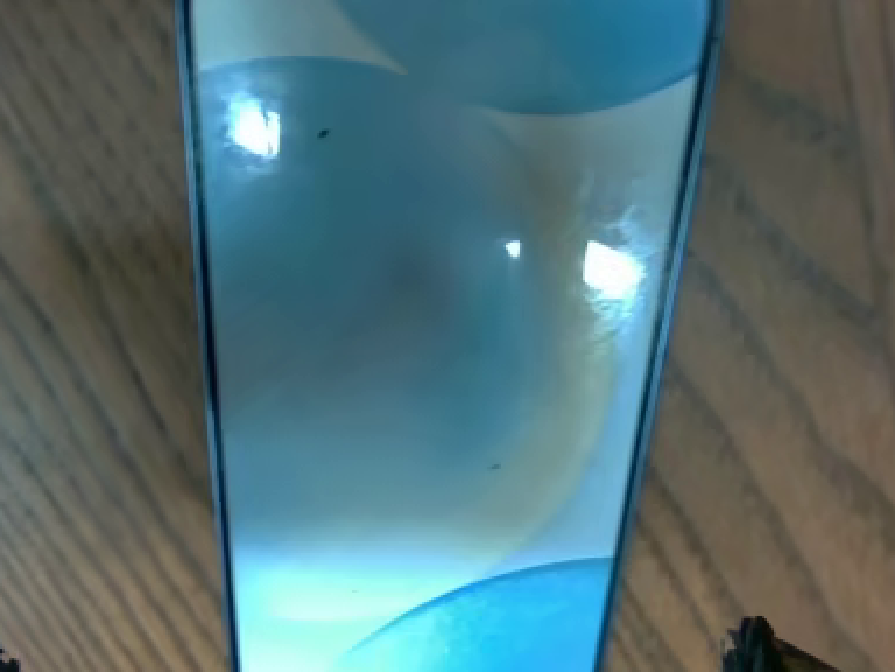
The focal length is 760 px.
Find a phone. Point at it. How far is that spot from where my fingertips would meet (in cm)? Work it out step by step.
Where the fingertips would meet: at (365, 670), depth ≈ 9.5 cm
Phone: at (446, 124), depth ≈ 11.1 cm
Forward = object depth - fingertip depth = 11.1 - 9.5 = 1.6 cm
Right of the fingertips ≈ 1.2 cm
Down from the fingertips ≈ -7.4 cm
Straight-line distance = sqrt(forward^2 + right^2 + down^2) = sqrt(1.6^2 + 1.2^2 + (-7.4)^2) = 7.7 cm
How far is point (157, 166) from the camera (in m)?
0.121
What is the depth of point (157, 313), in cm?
13.1
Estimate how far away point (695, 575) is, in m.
0.158
